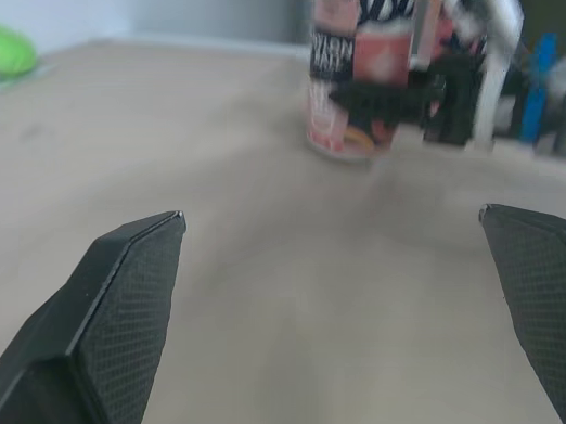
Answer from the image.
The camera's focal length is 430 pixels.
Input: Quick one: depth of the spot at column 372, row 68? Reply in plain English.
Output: 0.31 meters from the camera.
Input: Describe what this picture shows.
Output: Two dark gripper fingers frame a mostly bare pale surface, with a blurry patterned cylindrical container and some dark, white and blue items near the top right and a bright green object at the top left.
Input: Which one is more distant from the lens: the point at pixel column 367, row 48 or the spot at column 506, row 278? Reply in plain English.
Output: The point at pixel column 367, row 48, by depth.
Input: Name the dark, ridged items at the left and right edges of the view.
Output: Gripper fingers.
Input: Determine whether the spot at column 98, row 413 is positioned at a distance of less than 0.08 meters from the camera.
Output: yes
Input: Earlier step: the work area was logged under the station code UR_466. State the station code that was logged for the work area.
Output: The station code logged for the work area was UR_466.
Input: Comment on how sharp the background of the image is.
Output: Blurry and out of focus.
